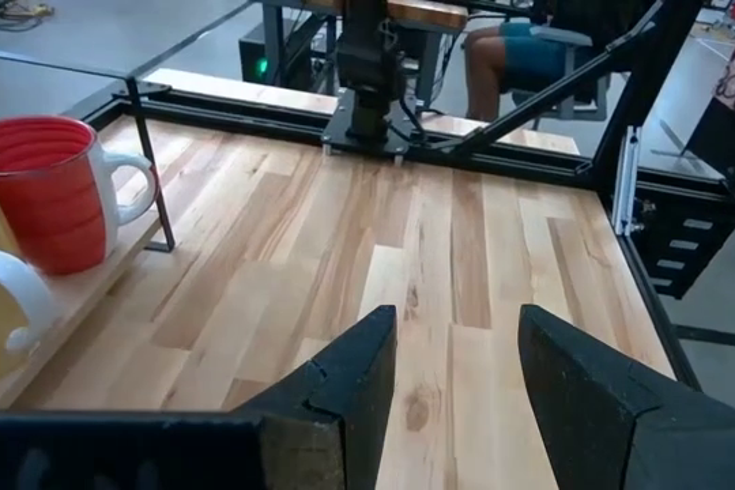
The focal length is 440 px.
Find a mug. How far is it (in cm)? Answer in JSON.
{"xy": [71, 215], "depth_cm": 31.9}
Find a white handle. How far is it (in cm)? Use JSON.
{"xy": [10, 272], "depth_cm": 23.0}
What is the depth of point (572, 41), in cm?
183.4
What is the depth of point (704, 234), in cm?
71.0
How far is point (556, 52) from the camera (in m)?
1.907
